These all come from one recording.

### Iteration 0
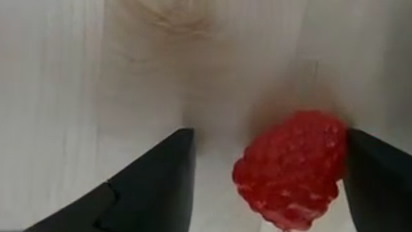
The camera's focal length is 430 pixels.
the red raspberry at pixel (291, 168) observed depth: 10 cm

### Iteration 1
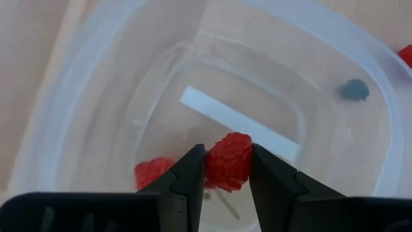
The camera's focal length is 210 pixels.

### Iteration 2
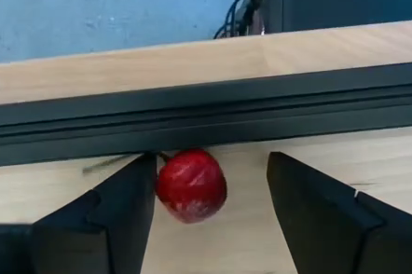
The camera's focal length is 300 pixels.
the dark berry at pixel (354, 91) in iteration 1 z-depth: 14 cm
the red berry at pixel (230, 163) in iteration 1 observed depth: 9 cm
